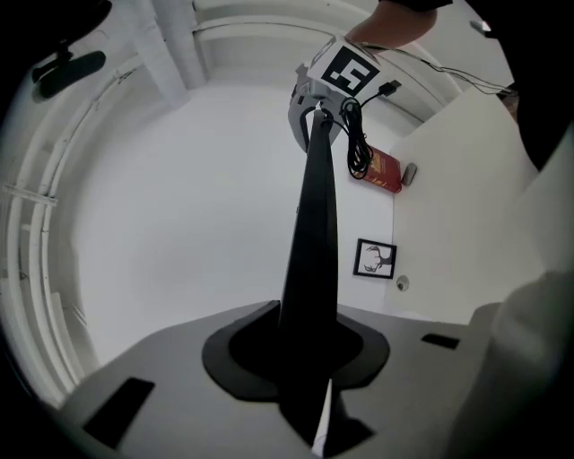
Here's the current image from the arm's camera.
**Question:** How far is the red box seen at (383, 170) from me, looking through this camera?
Options: 149.4 inches | 38.9 inches | 76.2 inches | 19.8 inches
**Answer:** 19.8 inches

**Question:** Given pixel (366, 124) and pixel (243, 249), return the one closer to the camera.
Options: pixel (243, 249) | pixel (366, 124)
**Answer:** pixel (243, 249)

**Question:** If I drew a straight line from the red box seen at (383, 170) to pixel (366, 124), how long would it be?
Options: 14.3 inches | 24.8 inches | 42.8 inches
**Answer:** 14.3 inches

**Question:** Work out how far pixel (240, 298) is from the camera's viewpoint.
Options: 12.5 inches | 17.5 inches
**Answer:** 17.5 inches

